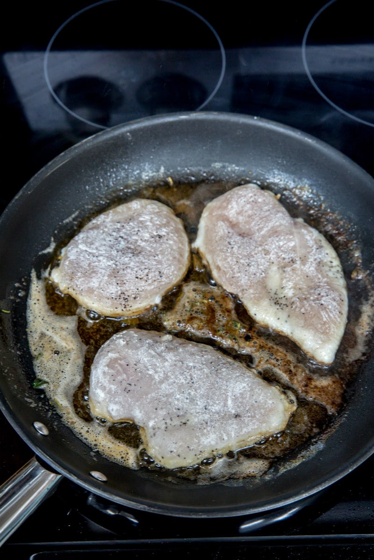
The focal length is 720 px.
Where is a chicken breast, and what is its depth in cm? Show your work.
Position in the image: (183, 395)
Opposite edges: (90, 370), (284, 426)
Size in pixels = sqrt((284 - 90)**2 + (426 - 370)**2) = 202 px
Real size ~ 15.0 cm
Distance from the camera = focal length * real size / size in pixels = 720 * 15.0 / 202 = 53.5 cm
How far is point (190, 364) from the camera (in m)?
0.55
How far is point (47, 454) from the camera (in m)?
0.49
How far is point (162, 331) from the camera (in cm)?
57.9
